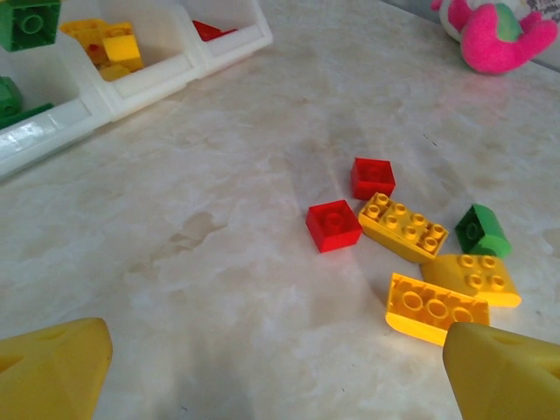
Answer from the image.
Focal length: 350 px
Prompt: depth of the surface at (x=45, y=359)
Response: about 70 millimeters

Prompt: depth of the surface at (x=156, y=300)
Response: about 231 millimeters

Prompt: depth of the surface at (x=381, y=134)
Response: about 374 millimeters

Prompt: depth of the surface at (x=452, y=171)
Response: about 341 millimeters

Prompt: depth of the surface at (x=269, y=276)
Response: about 249 millimeters

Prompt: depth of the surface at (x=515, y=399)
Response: about 68 millimeters

